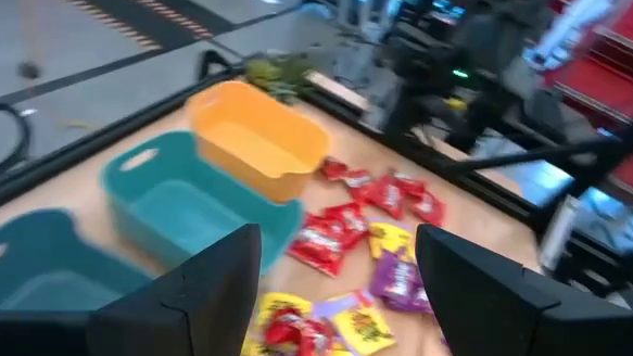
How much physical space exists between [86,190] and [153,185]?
0.07 metres

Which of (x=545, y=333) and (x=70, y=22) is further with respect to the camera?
(x=70, y=22)

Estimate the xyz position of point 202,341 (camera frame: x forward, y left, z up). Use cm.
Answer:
(6.2, 2.0, -2.9)

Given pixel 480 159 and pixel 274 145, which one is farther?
pixel 480 159

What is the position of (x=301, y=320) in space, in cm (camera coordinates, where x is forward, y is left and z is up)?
(36.0, 1.6, -14.6)

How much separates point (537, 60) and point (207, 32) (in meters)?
2.34

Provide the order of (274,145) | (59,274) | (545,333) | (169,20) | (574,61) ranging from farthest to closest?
(169,20)
(574,61)
(274,145)
(59,274)
(545,333)

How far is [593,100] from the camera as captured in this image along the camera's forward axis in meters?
1.99

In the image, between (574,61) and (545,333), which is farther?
(574,61)

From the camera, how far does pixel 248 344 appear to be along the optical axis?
34.9 centimetres

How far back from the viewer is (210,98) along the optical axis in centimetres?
54.7

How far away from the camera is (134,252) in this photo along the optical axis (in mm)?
386

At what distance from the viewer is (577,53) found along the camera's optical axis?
1.96 m

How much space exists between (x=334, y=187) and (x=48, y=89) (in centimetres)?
180.3

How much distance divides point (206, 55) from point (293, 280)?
0.51 m

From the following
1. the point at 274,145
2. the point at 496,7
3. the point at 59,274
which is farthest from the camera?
the point at 274,145

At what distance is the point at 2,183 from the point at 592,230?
3.571 ft

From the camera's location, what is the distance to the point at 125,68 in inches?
80.93

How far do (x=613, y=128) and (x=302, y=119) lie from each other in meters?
0.58

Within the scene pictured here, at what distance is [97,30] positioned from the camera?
2.25 m

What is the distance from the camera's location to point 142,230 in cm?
33.8

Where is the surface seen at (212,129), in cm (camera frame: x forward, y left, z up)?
(58.4, 17.3, 8.0)

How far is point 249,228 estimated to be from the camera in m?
0.10
